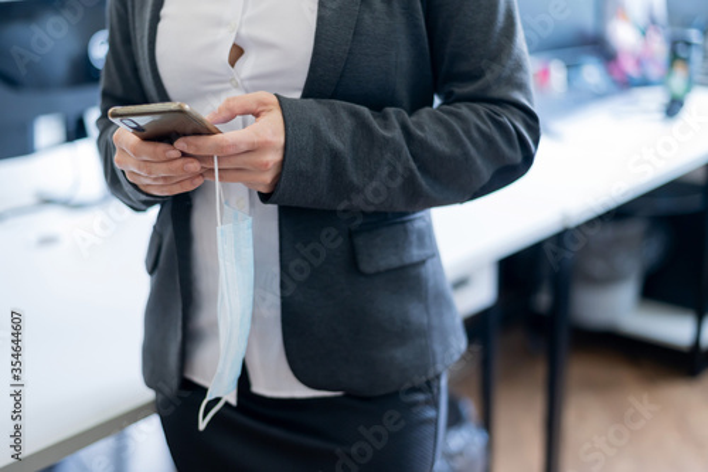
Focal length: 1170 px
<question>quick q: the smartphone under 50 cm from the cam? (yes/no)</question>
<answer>No.</answer>
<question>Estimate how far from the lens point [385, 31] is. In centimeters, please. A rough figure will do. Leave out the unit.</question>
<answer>109</answer>
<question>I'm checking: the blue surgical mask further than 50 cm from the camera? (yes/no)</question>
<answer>Yes.</answer>
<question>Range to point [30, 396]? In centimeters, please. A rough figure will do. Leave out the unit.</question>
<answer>125</answer>
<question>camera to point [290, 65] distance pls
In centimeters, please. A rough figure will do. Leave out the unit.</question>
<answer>110</answer>
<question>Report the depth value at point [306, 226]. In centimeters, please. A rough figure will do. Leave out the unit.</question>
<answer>112</answer>
